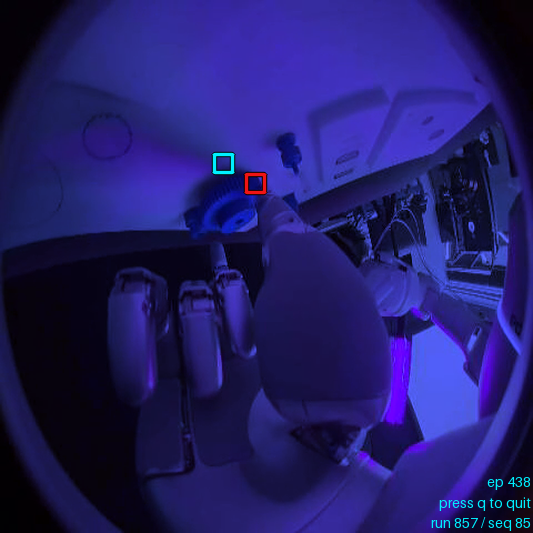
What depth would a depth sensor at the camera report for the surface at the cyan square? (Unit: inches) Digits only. 3.7
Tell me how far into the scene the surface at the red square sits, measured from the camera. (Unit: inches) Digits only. 4.5
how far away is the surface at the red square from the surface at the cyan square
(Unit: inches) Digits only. 1.2
